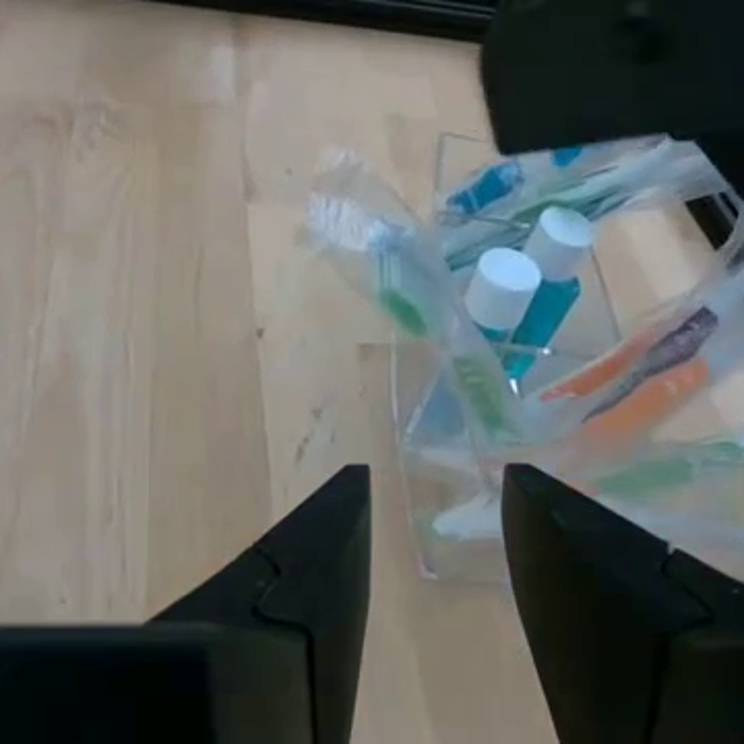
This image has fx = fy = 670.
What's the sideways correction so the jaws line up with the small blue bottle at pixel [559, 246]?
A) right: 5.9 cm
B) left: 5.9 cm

A)

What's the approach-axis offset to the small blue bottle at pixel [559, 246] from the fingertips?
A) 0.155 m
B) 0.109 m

A)

